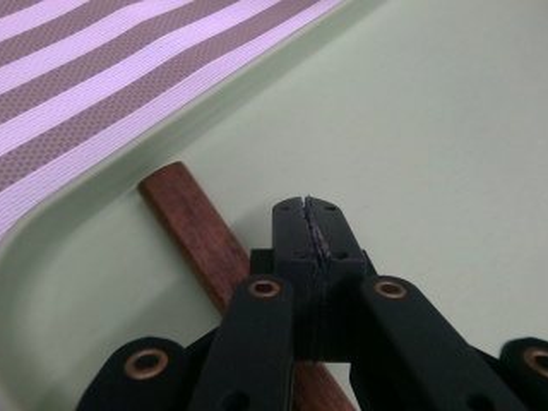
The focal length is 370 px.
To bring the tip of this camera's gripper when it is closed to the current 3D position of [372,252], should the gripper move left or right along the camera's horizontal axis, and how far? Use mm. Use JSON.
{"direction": "right", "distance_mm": 24}

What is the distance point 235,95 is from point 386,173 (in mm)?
64

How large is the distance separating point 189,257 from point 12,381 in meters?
0.05

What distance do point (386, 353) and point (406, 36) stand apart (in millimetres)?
166

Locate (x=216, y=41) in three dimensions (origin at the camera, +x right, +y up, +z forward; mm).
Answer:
(-25, 71, 160)

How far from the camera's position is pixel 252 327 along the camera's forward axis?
6.0 centimetres

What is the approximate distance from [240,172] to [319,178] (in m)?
0.03

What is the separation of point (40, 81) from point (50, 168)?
39 mm

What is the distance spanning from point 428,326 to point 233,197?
0.257 feet

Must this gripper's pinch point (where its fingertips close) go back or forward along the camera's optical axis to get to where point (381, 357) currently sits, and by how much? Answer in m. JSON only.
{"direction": "back", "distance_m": 0.052}

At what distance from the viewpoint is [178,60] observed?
0.497ft

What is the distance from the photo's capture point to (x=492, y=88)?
17.4 cm

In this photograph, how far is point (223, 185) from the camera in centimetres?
12.6

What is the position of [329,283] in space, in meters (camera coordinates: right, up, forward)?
(0.012, -0.016, 0.077)

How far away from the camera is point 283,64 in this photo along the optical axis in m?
0.15

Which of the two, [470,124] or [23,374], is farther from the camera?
[470,124]

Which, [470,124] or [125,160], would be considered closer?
[125,160]

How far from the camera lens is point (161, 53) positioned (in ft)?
0.50

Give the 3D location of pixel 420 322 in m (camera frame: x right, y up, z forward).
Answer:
(0.024, -0.019, 0.061)

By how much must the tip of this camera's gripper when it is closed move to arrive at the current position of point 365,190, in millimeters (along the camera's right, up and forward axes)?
(25, 13, 22)

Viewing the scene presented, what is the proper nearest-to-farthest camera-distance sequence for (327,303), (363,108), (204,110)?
(327,303)
(204,110)
(363,108)

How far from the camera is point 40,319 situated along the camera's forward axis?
9.8cm

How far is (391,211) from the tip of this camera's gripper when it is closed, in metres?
0.04

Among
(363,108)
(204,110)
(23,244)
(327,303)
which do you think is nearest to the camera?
(327,303)

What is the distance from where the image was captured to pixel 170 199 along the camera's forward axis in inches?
4.54

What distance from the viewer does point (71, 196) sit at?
106 mm

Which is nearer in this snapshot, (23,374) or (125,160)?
(23,374)
